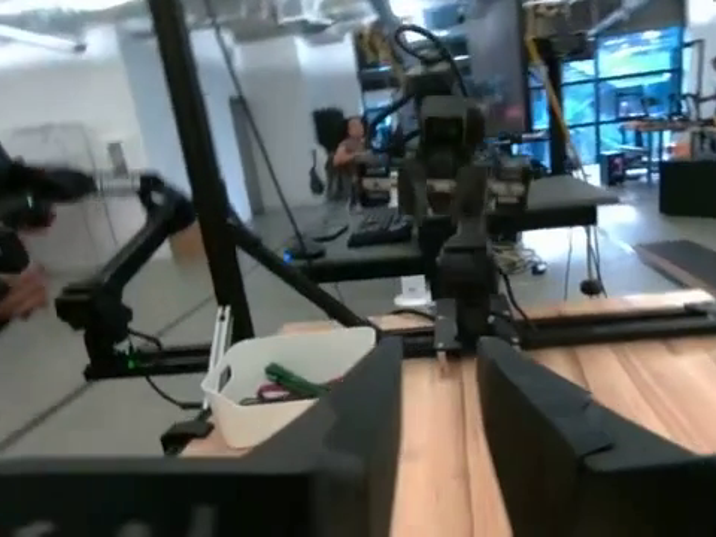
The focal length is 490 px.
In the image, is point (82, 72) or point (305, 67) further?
point (305, 67)

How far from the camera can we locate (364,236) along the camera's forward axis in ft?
3.863

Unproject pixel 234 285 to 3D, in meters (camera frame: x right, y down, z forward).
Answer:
(-0.180, 0.026, 0.736)

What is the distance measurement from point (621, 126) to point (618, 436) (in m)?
5.416

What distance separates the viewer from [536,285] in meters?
3.183

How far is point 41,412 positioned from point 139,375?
7.226ft

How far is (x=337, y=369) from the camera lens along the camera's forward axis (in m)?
0.670

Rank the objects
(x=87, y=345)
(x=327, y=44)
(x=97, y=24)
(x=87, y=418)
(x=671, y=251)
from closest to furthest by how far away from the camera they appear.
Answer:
(x=87, y=345), (x=87, y=418), (x=671, y=251), (x=97, y=24), (x=327, y=44)

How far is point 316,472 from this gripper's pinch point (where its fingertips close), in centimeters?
7.7

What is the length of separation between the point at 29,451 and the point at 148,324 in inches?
54.98

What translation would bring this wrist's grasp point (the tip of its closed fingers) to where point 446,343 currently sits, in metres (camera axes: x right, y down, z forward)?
(0.110, 0.090, 0.586)

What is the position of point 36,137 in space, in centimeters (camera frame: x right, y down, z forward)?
(-271.3, -110.9, 432.7)

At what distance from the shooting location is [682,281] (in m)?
2.824

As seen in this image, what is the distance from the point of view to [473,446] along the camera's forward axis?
0.500 metres

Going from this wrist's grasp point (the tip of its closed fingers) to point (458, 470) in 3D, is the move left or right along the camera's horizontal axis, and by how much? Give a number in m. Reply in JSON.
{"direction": "right", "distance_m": 0.081}

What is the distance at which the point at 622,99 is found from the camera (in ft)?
14.873

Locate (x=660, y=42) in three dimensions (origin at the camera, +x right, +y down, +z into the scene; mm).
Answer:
(2859, -2142, 4315)

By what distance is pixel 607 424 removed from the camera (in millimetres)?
63

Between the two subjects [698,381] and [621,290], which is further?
[621,290]

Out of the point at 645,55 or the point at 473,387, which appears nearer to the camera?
the point at 473,387

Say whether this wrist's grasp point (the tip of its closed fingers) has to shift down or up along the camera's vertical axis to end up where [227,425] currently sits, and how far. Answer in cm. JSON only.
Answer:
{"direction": "down", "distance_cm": 15.9}

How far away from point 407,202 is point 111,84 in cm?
464.5

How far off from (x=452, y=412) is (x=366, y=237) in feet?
2.176

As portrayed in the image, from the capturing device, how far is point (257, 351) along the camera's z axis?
66.8cm

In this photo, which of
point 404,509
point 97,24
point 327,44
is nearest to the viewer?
point 404,509

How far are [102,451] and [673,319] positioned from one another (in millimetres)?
2232

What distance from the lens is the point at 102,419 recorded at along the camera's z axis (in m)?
2.387
